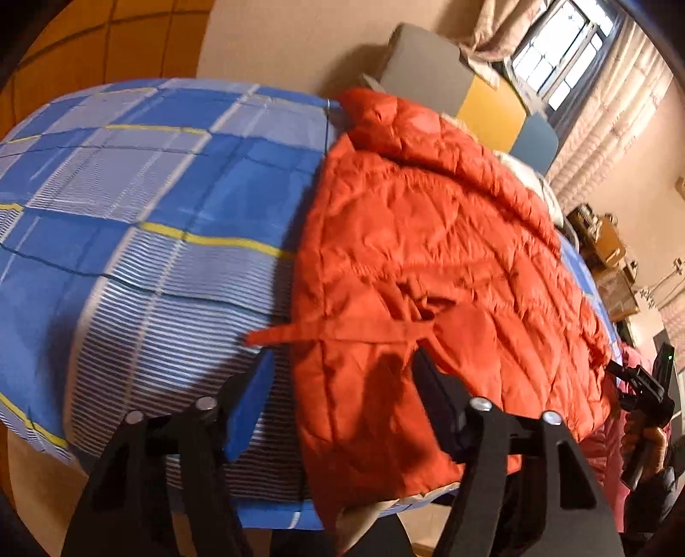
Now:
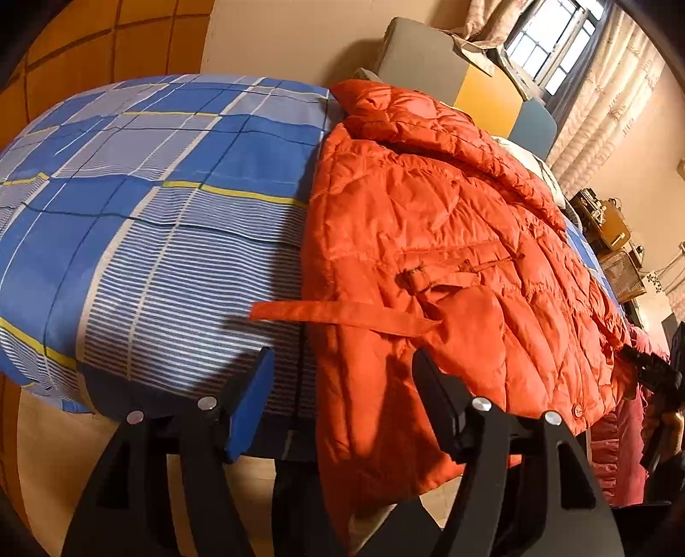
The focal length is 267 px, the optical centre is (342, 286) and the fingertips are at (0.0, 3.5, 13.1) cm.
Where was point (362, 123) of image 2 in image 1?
[367, 136]
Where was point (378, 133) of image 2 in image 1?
[382, 147]
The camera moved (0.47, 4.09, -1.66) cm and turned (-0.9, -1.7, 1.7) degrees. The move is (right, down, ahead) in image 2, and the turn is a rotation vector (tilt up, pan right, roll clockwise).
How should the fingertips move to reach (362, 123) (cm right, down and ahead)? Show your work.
Match in image 1: (367, 136)
Lens distortion: too large to triangulate
Estimated depth: about 25.7 cm
Right of the camera: about 2.2 cm
Down from the camera: about -18.3 cm
Offset = (right, down, depth) - fingertips = (2.2, -18.3, 25.7) - (0.0, 3.5, 13.1) = (2.2, -21.8, 12.6) cm
If I closed now, would that point be between the fingertips? no
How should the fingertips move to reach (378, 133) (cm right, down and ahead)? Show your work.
Match in image 1: (382, 147)
Lens distortion: too large to triangulate
Estimated depth: about 24.9 cm
Right of the camera: about 3.9 cm
Down from the camera: about -16.3 cm
Offset = (right, down, depth) - fingertips = (3.9, -16.3, 24.9) - (0.0, 3.5, 13.1) = (3.9, -19.8, 11.8) cm
If I closed now, would that point be between the fingertips? no
